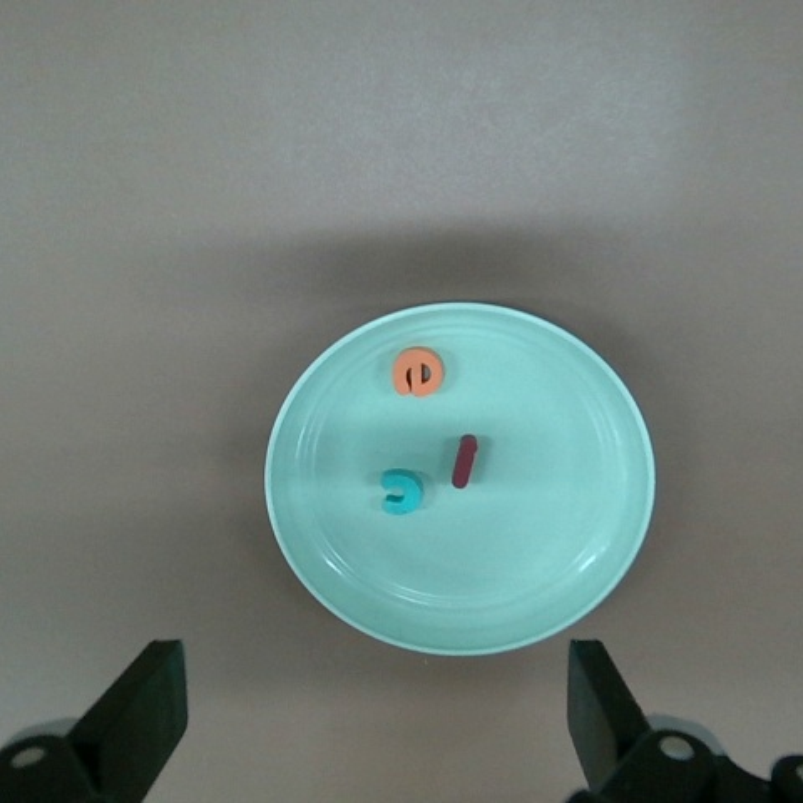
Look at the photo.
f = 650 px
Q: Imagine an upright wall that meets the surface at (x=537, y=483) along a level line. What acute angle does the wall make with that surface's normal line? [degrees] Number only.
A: 2
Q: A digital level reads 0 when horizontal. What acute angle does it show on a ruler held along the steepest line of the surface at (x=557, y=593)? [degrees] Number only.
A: 36
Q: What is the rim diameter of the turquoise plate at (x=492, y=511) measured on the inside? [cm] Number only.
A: 18.8
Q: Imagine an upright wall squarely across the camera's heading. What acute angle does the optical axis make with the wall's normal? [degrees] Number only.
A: 72
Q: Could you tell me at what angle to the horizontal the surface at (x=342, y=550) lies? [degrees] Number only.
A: 26
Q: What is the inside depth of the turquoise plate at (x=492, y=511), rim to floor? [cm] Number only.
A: 2.2
